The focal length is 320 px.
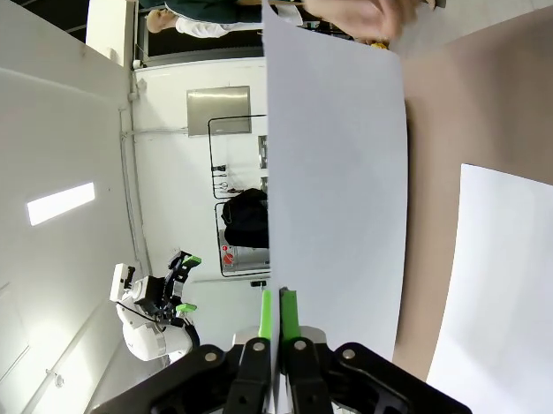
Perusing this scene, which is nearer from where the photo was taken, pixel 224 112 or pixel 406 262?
pixel 406 262

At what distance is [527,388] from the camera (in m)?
0.18

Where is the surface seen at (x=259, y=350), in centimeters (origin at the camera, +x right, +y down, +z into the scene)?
(-0.6, 4.7, 9.8)

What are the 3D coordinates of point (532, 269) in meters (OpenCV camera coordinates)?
(0.206, 0.049, 0.193)

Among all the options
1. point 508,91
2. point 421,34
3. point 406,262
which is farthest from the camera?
point 421,34

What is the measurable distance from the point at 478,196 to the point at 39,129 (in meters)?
2.76

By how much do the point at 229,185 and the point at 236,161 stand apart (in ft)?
1.08

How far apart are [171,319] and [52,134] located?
2.42 meters

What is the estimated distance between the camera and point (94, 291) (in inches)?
108.29

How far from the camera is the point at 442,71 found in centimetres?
29.6

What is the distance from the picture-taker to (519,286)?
0.681ft

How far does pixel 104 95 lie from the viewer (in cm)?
309.8

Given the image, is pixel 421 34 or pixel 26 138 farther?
pixel 26 138

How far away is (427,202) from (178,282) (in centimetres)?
47.5

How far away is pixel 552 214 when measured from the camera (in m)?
0.17

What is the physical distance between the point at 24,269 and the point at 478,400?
2478 mm

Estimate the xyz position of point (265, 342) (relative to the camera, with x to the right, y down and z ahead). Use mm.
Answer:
(-4, 46, 101)

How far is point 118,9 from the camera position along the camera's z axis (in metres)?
3.31

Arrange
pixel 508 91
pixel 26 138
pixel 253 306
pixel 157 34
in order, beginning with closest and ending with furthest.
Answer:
pixel 508 91 < pixel 26 138 < pixel 157 34 < pixel 253 306

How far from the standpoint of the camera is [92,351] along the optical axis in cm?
243.5

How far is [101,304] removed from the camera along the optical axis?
284.4 centimetres

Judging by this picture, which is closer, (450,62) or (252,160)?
(450,62)

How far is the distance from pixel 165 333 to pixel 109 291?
2.97m
